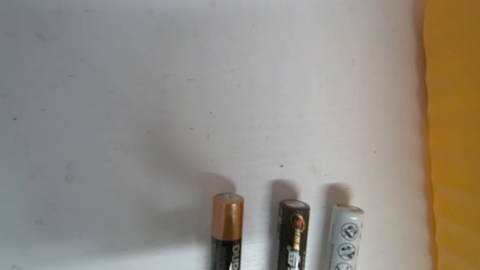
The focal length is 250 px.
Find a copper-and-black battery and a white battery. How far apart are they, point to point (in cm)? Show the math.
Copper-and-black battery: pixel (228, 206), depth ≈ 10.9 cm
White battery: pixel (346, 218), depth ≈ 11.6 cm
Difference in the image plane ≈ 5.4 cm
Depth difference = 11.6 - 10.9 = 0.7 cm
Total distance = √(difference in the image plane² + depth difference²) = √(5.4² + 0.7²) = 5.4 cm
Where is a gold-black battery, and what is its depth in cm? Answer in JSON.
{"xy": [293, 217], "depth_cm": 11.3}
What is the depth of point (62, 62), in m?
0.105
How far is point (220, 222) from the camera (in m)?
0.110
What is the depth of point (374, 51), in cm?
12.0
